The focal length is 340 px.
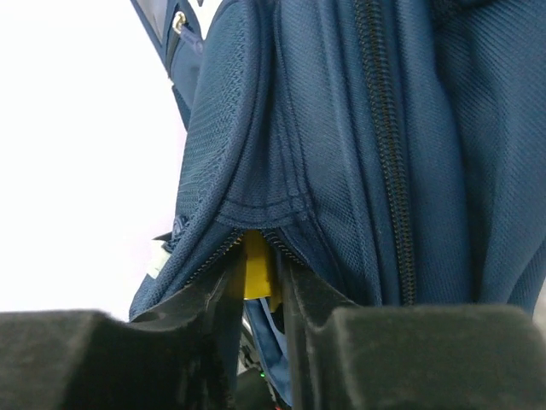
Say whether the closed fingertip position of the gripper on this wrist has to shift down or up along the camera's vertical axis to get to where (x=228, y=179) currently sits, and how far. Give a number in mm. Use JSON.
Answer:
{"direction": "up", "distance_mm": 27}

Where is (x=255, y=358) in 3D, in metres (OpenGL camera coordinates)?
(-0.029, -0.215, -0.474)

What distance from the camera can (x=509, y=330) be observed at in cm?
3.3

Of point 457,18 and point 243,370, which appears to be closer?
point 457,18

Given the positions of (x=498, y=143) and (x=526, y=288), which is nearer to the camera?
(x=498, y=143)

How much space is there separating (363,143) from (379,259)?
35mm

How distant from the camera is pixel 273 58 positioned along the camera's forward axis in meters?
0.100

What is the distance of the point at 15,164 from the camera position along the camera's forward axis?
460mm

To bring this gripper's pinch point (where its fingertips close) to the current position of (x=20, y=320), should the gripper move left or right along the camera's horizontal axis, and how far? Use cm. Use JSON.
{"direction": "left", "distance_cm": 2.1}

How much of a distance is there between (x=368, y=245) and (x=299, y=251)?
2.1cm

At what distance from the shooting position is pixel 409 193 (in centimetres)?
10.3

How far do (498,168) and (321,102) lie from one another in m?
0.056

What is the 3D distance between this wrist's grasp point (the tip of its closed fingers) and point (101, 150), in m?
0.457

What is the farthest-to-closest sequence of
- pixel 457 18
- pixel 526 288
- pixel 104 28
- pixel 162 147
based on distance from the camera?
pixel 162 147 → pixel 104 28 → pixel 526 288 → pixel 457 18

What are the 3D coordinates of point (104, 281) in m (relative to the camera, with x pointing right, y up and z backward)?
(-0.303, -0.131, -0.587)

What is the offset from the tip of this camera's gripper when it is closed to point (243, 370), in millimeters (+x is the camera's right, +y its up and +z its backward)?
(-41, -216, -332)

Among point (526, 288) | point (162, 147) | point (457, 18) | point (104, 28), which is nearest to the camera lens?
point (457, 18)

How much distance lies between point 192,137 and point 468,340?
11.0 centimetres

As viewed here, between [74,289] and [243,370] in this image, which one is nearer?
[243,370]

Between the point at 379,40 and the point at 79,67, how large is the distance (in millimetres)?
496

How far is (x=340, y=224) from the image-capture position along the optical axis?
0.335 ft

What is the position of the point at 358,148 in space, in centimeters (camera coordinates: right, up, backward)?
(2.3, 1.7, -9.5)

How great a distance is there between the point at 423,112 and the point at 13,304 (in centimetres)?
65.4

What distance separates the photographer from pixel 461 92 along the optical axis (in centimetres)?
10.2

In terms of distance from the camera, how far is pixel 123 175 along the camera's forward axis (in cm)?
53.7

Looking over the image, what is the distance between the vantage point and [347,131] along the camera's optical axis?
0.093 metres

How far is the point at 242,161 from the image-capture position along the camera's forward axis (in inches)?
3.81
